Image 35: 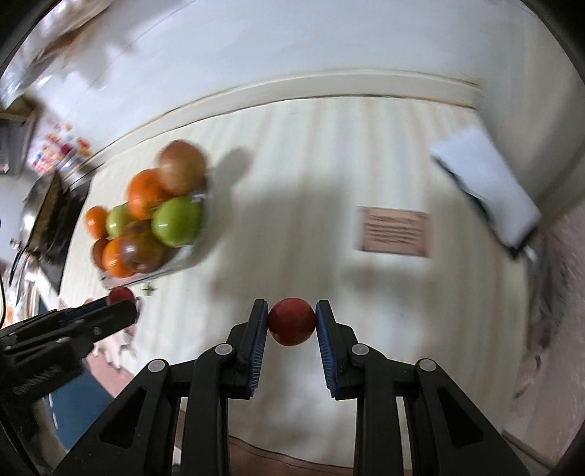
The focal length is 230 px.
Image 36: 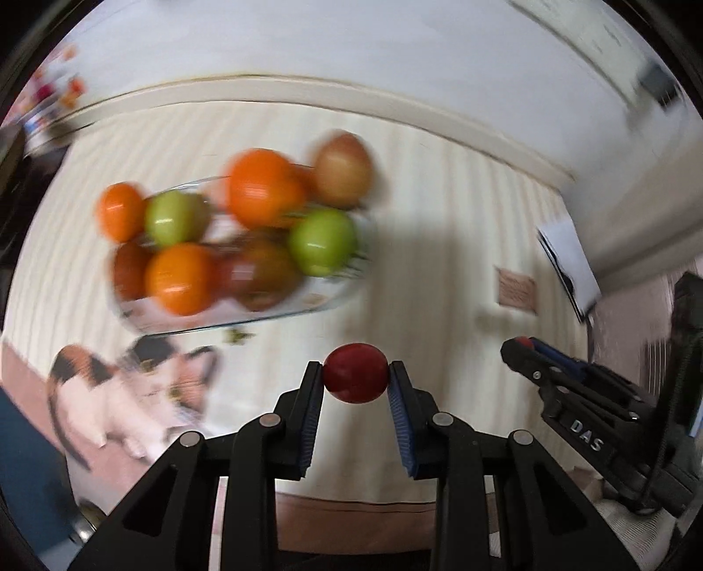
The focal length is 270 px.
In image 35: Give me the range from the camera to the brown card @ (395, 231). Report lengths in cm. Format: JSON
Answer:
{"answer_cm": 20.5}
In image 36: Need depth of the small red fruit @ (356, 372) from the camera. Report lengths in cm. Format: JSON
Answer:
{"answer_cm": 11.3}
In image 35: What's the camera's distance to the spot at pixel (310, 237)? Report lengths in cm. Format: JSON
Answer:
{"answer_cm": 22.8}
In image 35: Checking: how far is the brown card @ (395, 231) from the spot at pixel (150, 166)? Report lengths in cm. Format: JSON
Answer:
{"answer_cm": 45.6}
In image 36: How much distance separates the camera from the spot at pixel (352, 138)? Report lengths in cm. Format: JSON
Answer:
{"answer_cm": 19.9}
